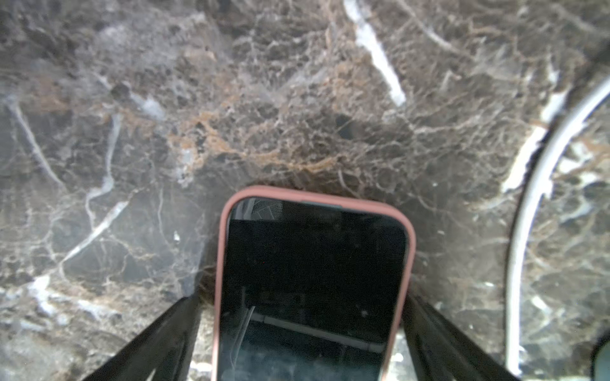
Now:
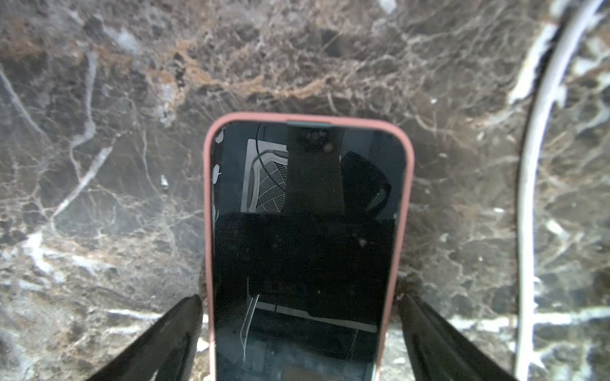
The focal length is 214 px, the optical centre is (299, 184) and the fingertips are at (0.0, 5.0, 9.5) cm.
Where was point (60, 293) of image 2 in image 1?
[61, 335]
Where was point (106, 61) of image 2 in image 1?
[130, 123]
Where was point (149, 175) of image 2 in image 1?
[162, 230]
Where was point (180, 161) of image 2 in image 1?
[194, 220]
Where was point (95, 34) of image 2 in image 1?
[121, 99]
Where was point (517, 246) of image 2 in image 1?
[504, 317]
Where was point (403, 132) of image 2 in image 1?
[407, 216]
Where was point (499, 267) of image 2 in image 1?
[488, 335]
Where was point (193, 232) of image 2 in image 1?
[201, 286]
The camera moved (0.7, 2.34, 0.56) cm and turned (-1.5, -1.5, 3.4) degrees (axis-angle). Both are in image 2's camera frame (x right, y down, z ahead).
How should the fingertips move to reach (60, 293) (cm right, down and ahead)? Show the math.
In image 1: (61, 335)
Lens distortion: small
With the camera's turn undone = (61, 335) rotated by (1.5, 1.5, -3.4) degrees = (86, 336)
Shift in y = 336 - 293 = 43 px
Pixels from centre = 336 - 184 = 152 px
Depth = (focal length * move down - pixels from centre * move ahead) / shift = (214 * 2.34 - 152 * 0.56) / 43 = (500.76 - 85.12) / 43 = 415.64 / 43 = 9.7 cm
Right of the camera: about -10.9 cm
Down from the camera: about 4.7 cm
Offset = (right, down, depth) - fingertips = (-10.9, 4.7, 9.7) - (0.0, 5.0, 9.5) = (-10.9, -0.3, 0.2) cm
Between the fingers? no
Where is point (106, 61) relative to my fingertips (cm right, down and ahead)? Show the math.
In image 1: (130, 123)
Lens distortion: small
With the camera's turn undone = (130, 123) rotated by (1.5, 1.5, -3.4) degrees = (134, 128)
Shift in y = 128 - 61 = 67 px
Pixels from centre = 128 - 184 = -56 px
Depth = (focal length * move down - pixels from centre * move ahead) / shift = (214 * 2.34 - (-56) * 0.56) / 67 = (500.76 - (-31.36)) / 67 = 532.12 / 67 = 7.9 cm
Right of the camera: about -7.2 cm
Down from the camera: about -4.3 cm
Offset = (right, down, depth) - fingertips = (-7.2, -4.3, 7.9) - (0.0, 5.0, 9.5) = (-7.2, -9.3, -1.6) cm
Between the fingers? no
